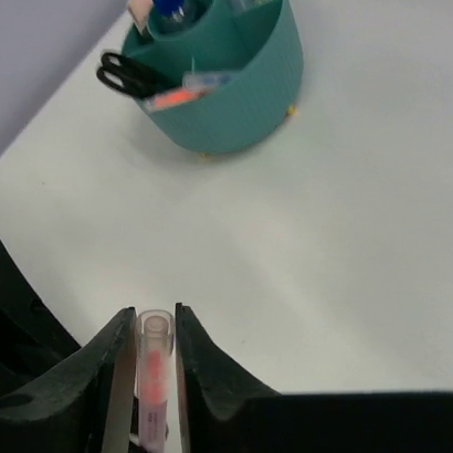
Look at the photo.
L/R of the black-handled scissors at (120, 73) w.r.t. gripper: left
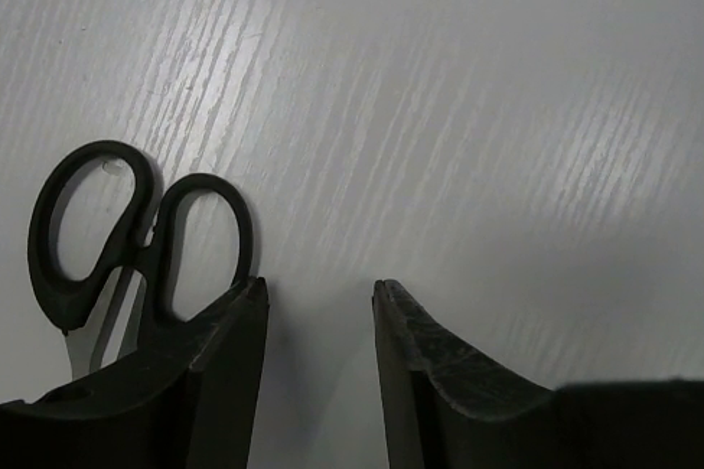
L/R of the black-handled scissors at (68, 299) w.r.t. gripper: left
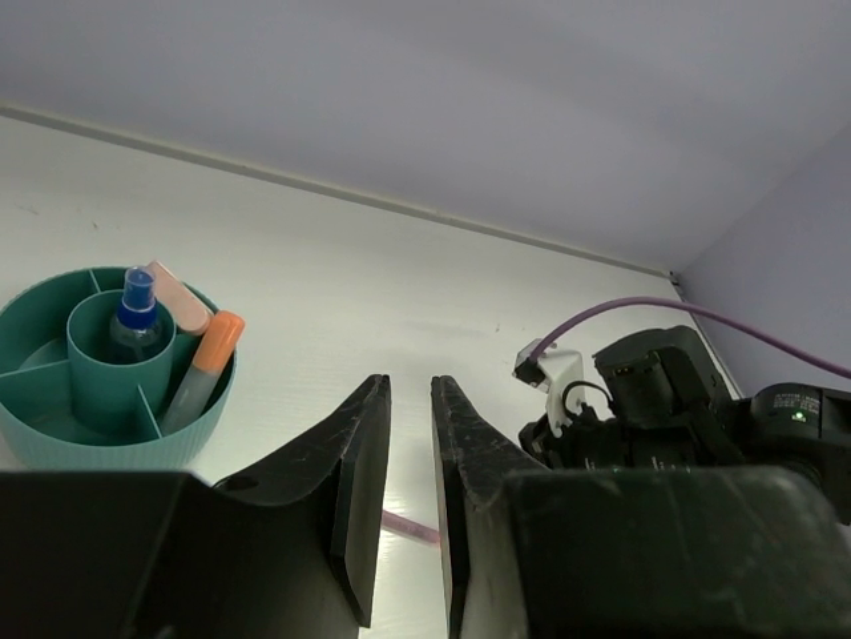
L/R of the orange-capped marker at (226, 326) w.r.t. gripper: left
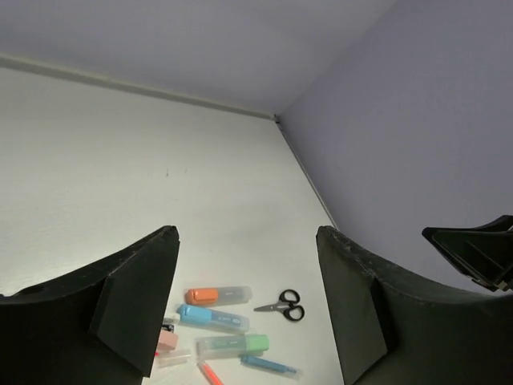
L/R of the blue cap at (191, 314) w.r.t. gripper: left
